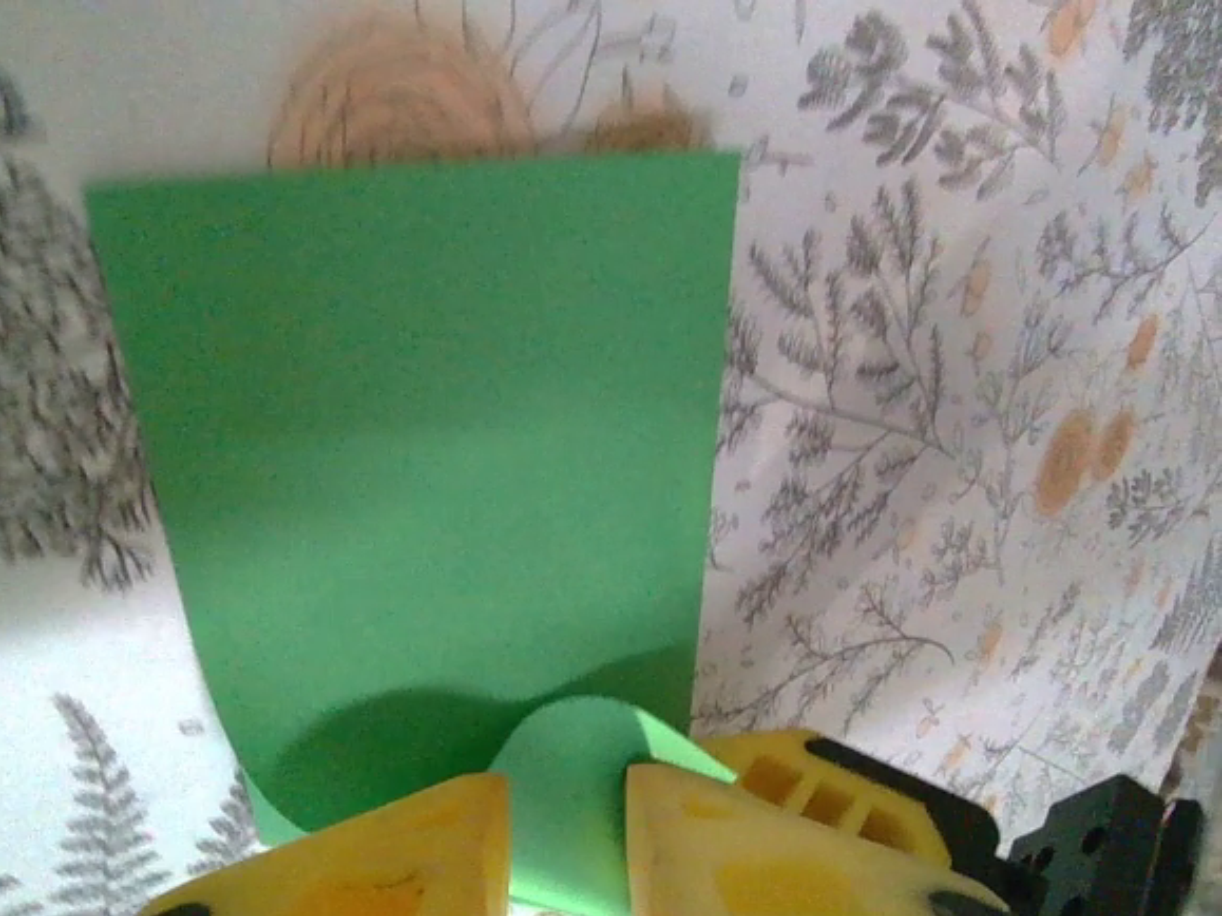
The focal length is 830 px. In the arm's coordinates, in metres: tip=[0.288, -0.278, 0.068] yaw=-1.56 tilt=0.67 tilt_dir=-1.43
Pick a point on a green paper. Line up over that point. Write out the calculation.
Green paper: at (427, 385)
Going straight down, the gripper lands at: (371, 638)
Offset right in the image ≈ 0.012 m
Offset up in the image ≈ 0.040 m
Image right, in the arm's axes = (cos(yaw), sin(yaw)) = (cos(-1.56), sin(-1.56)) = (0.011, -1.000)
Image up, in the arm's axes = (-sin(yaw), cos(yaw)) = (1.000, 0.011)
Move = offset right × image right + offset up × image up = 0.012 × (0.011, -1.000) + 0.040 × (1.000, 0.011) = (0.040, -0.012) m
Target = tip + move = (0.288, -0.278) + (0.040, -0.012) = (0.328, -0.290) m
Distance to move = √(0.040² + (-0.012)²) = 0.042 m
Lined up before moving (within 0.02 m)? 0.042 ≥ 0.02, so no
